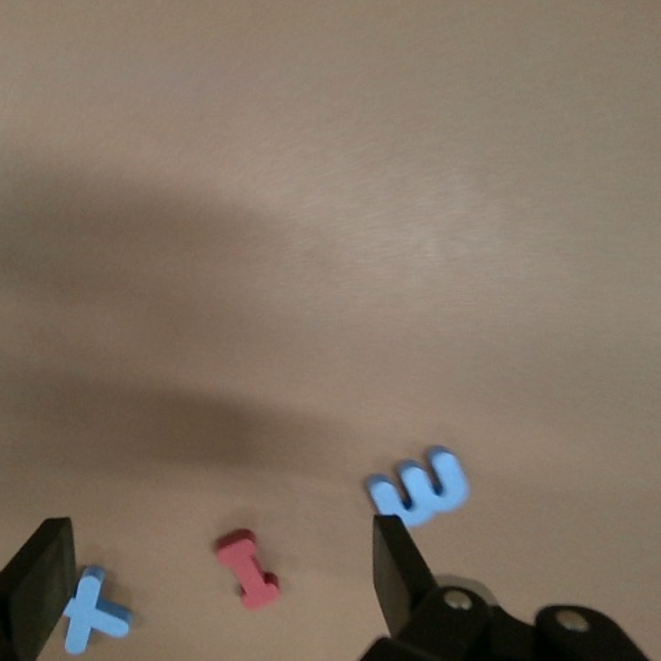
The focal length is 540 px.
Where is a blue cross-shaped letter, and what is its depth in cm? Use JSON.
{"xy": [94, 610], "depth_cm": 22.7}
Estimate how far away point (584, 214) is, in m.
0.212
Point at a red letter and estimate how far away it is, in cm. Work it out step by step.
Position in the image: (249, 566)
Edge pixels: (228, 532), (266, 604)
Size in pixels = √((266 − 228)² + (604 − 532)²) = 81 px
Physical size ≈ 3.7 cm
Distance = focal length × physical size / size in pixels = 540 × 3.7 / 81 = 24.7 cm
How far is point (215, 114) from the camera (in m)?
0.197
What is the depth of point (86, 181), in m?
0.201
